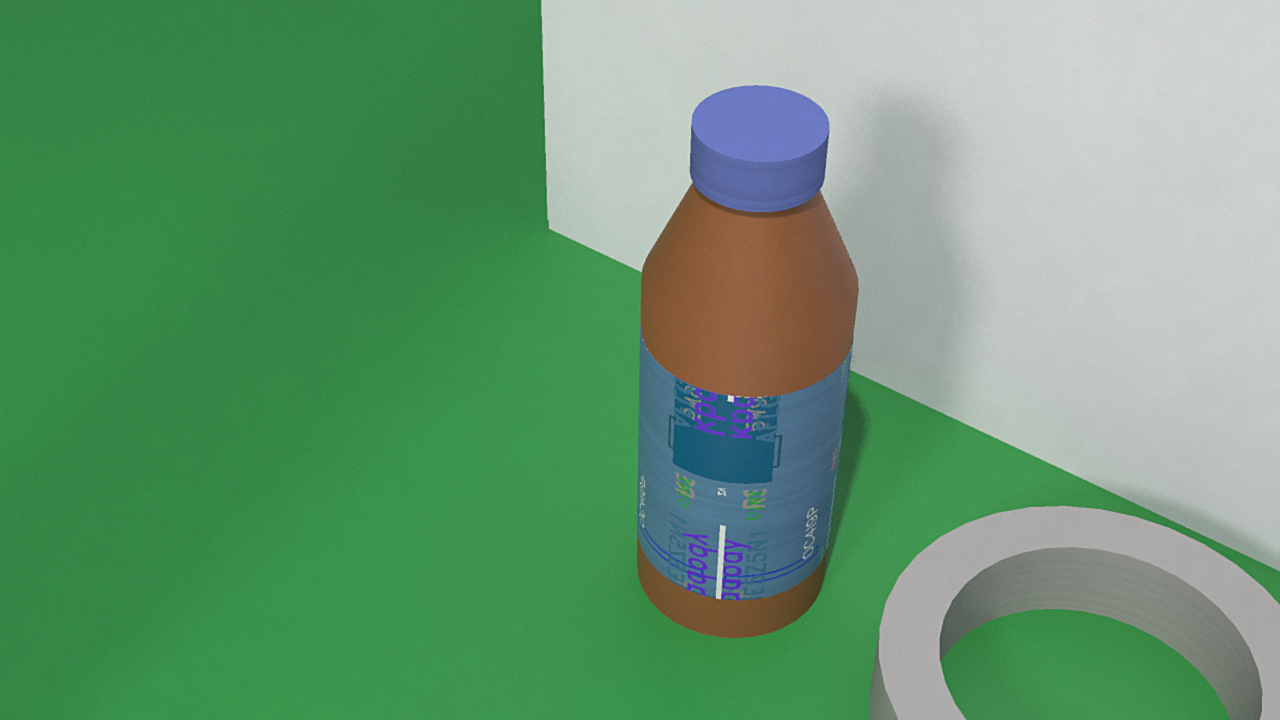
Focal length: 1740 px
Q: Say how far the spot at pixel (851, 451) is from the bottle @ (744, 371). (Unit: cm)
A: Roughly 12.2 cm in a straight line.
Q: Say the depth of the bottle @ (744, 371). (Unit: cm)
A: 39.1 cm.
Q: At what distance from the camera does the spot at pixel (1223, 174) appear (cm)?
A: 41.6 cm or so.
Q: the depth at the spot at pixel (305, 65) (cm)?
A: About 65.9 cm from the camera.
